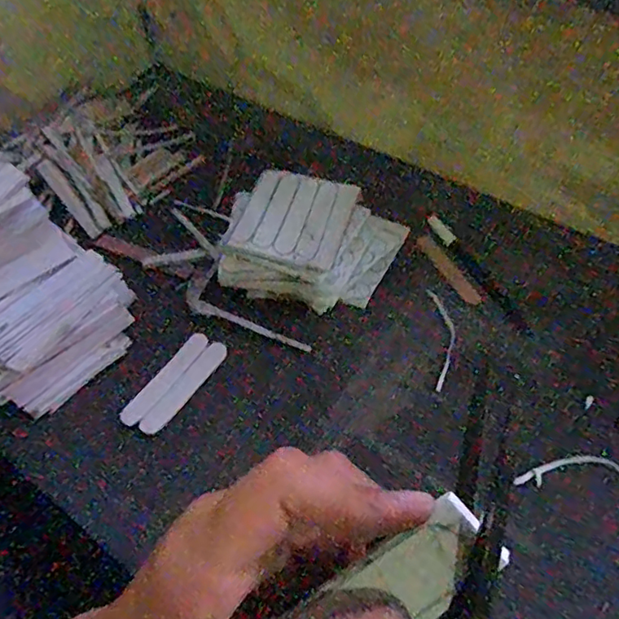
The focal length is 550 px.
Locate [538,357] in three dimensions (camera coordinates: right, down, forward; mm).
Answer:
(184, 38, 437)

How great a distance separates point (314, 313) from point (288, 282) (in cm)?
3.4

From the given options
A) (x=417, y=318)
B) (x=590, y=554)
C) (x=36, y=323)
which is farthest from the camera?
(x=417, y=318)

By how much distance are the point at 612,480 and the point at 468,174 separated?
0.930 ft

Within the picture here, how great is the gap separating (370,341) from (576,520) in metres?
0.190

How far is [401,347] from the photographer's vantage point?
441 mm

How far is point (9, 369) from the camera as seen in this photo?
396mm

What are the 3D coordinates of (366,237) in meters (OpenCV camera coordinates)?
(0.050, -0.063, 0.479)

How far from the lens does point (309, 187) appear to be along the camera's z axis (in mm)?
484

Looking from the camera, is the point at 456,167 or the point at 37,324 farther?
the point at 456,167

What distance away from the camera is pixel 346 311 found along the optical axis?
45.1cm

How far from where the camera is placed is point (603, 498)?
370mm

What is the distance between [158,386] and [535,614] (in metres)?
0.301

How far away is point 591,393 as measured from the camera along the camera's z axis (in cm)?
41.6

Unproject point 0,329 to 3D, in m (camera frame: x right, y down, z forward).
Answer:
(-0.226, 0.015, 0.399)

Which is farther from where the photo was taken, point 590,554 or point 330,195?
point 330,195

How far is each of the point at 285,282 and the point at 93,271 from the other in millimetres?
156

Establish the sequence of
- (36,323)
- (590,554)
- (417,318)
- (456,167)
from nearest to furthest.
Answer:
1. (590,554)
2. (36,323)
3. (417,318)
4. (456,167)

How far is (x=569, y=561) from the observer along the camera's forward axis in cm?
35.0

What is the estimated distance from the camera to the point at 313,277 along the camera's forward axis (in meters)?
0.432

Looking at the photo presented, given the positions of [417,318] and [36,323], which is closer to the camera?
[36,323]

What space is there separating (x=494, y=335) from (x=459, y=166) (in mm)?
166

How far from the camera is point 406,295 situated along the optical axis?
466 millimetres
